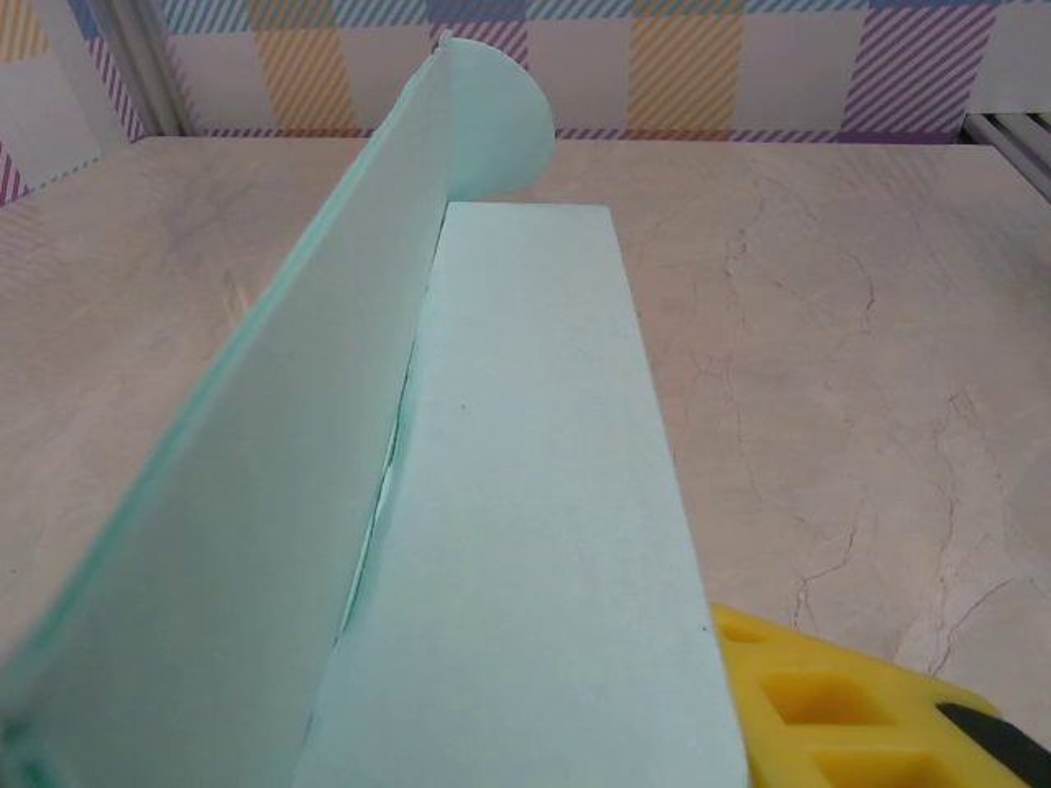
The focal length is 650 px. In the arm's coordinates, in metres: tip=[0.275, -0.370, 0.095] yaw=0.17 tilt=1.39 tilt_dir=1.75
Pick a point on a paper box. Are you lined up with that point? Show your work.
Paper box: at (526, 493)
Where the gripper would land if lowered vertically: (521, 640)
Gap right in the image ≈ 0.002 m
Gap up in the image ≈ 0.002 m
Image right, in the arm's axes = (cos(yaw), sin(yaw)) = (cos(0.17), sin(0.17)) = (0.986, 0.169)
Image up, in the arm's axes = (-sin(yaw), cos(yaw)) = (-0.169, 0.986)
Move = gap right × image right + gap up × image up = 0.002 × (0.986, 0.169) + 0.002 × (-0.169, 0.986) = (0.002, 0.002) m
New position = tip + move = (0.275, -0.370) + (0.002, 0.002) = (0.277, -0.368) m
Distance to move = √(0.002² + 0.002²) = 0.003 m
Lined up (within 0.02 m)? 0.003 < 0.02, so yes
